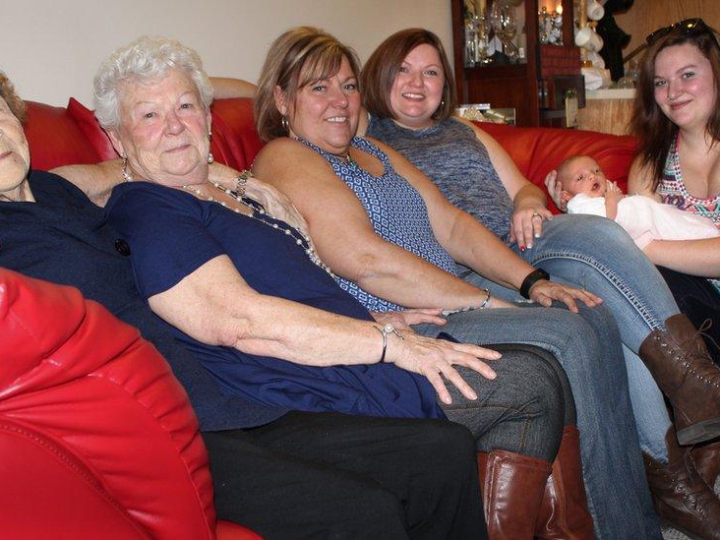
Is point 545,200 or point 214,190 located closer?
point 214,190

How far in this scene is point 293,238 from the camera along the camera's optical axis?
5.19 ft

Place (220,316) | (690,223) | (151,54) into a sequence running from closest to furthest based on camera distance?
1. (220,316)
2. (151,54)
3. (690,223)

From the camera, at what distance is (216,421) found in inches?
46.2

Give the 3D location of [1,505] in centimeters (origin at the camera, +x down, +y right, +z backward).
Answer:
(20, -30, -67)

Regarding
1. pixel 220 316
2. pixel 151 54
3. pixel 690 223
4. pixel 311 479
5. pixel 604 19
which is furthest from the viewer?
pixel 604 19

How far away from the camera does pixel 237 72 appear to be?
274 centimetres

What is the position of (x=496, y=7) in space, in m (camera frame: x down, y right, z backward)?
(-1.29, 0.67, -3.87)

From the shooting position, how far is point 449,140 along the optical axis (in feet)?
7.70

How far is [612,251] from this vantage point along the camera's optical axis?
6.03 feet

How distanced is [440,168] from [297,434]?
1.26m

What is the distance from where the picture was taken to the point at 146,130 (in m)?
1.55

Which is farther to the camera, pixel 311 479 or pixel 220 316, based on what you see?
pixel 220 316

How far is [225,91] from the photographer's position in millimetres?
2252

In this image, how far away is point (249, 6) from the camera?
9.11 ft

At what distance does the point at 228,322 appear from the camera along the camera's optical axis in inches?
49.7

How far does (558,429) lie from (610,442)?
218 mm

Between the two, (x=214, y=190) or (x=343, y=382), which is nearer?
(x=343, y=382)

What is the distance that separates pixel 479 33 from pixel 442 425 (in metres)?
3.12

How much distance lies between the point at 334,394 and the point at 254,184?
58 cm

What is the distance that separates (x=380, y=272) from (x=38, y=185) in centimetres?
71

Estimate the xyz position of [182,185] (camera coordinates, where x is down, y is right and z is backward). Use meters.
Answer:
(-0.17, -0.36, -1.60)

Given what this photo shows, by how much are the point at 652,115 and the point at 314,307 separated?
1.29m
